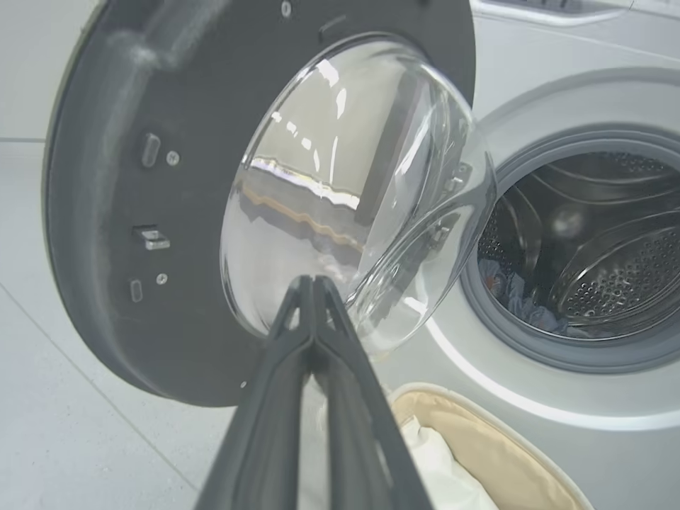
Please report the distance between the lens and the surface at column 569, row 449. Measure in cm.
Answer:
54.5
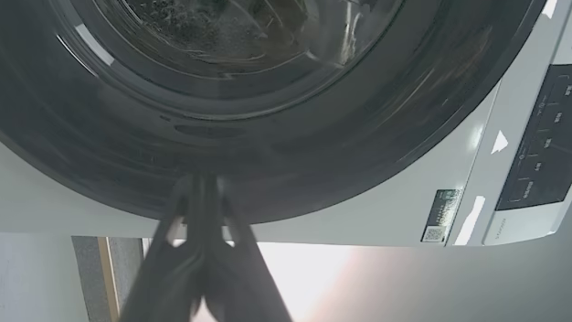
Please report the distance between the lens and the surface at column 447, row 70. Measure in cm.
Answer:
38.4
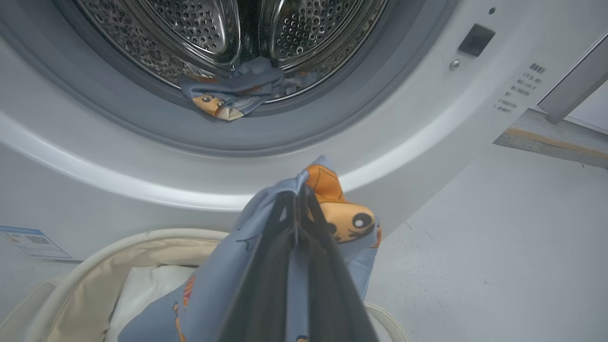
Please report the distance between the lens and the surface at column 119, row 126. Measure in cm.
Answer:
22.0
